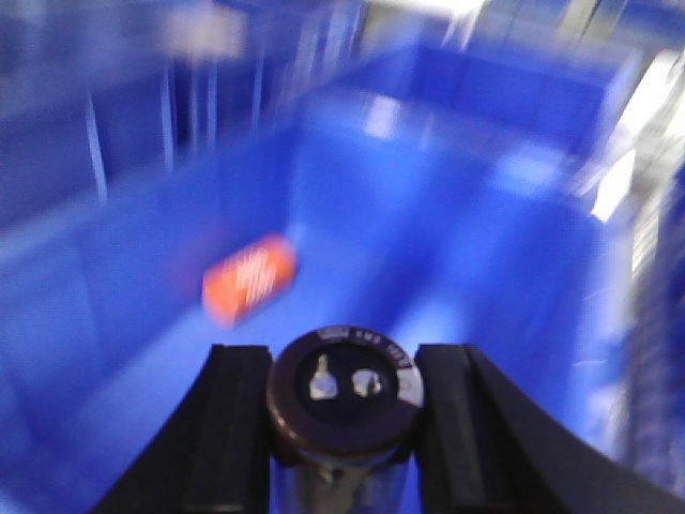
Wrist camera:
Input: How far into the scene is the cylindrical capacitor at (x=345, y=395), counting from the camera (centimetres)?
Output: 9.3 cm.
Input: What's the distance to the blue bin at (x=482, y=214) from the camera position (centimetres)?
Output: 49.6 cm.
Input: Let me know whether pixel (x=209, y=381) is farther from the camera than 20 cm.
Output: No.
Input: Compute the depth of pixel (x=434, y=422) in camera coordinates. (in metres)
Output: 0.090 m.
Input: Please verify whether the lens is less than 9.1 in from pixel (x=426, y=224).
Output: No.
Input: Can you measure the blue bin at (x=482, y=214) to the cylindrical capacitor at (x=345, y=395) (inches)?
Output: 16.8 in.
